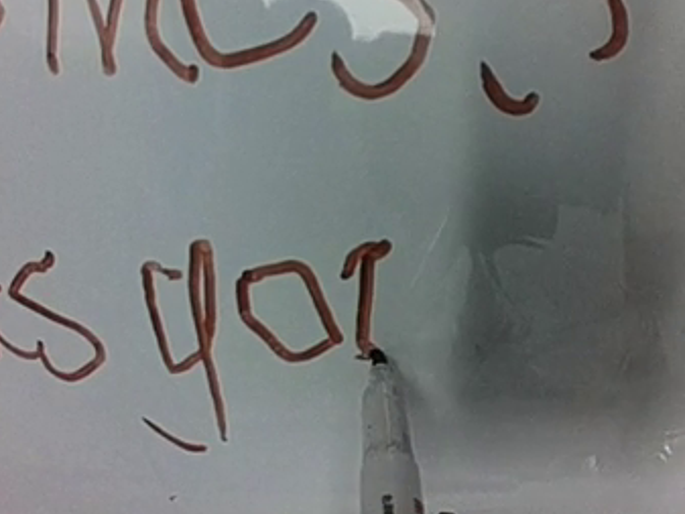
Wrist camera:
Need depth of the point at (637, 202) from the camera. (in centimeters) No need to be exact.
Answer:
Looks like 13 centimeters.
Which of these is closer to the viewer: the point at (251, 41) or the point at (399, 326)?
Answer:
Pretty sure it's the point at (251, 41).
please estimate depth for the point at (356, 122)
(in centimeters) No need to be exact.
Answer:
About 13 centimeters.
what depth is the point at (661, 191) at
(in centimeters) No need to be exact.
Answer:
Looks like 12 centimeters.
